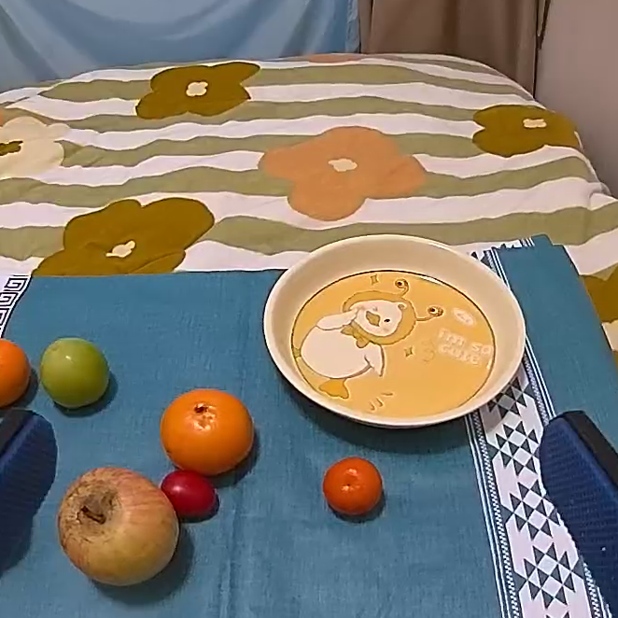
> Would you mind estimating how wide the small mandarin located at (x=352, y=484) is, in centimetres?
3.6
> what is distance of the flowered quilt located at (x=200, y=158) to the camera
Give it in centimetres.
104.2
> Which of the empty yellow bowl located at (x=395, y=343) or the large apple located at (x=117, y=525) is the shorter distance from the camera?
large apple
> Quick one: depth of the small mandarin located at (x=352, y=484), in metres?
0.325
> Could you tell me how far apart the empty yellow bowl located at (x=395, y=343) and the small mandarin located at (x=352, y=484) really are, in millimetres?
144
